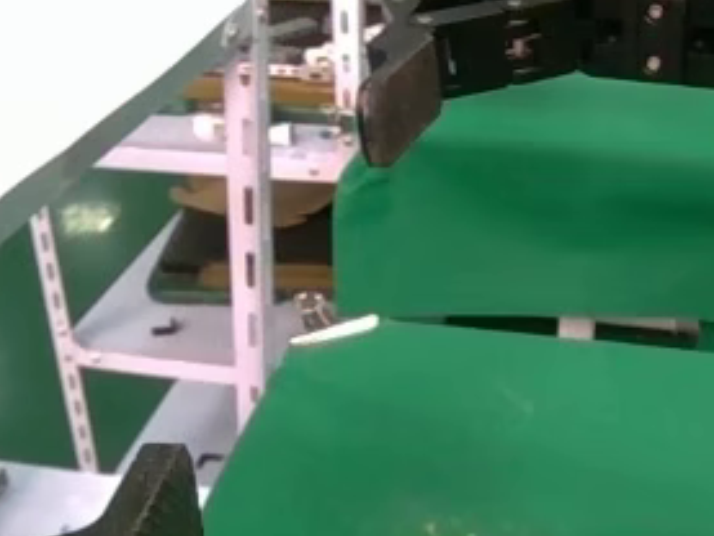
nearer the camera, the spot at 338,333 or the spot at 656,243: the spot at 338,333
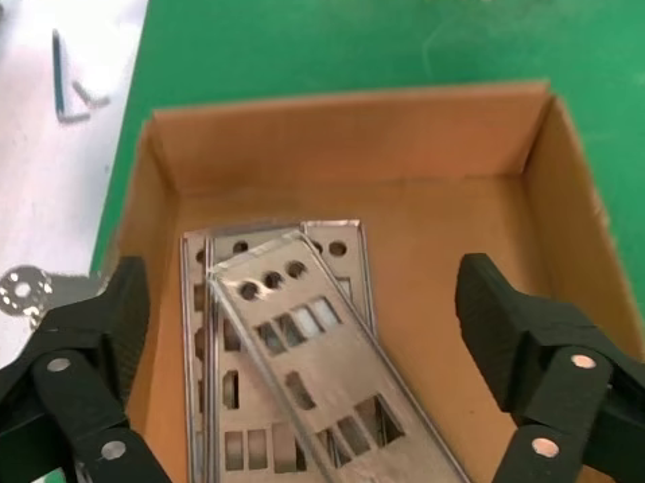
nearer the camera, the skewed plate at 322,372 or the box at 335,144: the skewed plate
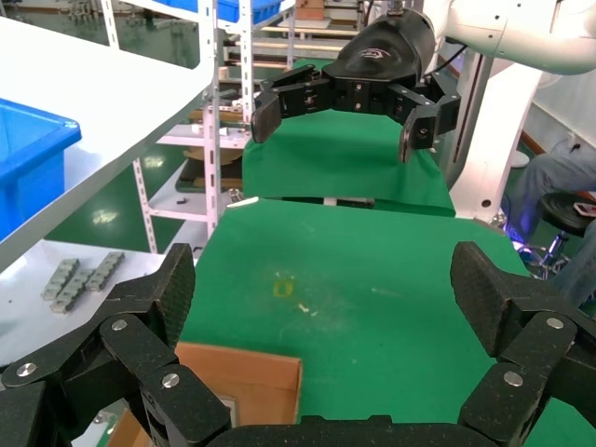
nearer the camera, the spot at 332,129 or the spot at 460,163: the spot at 332,129
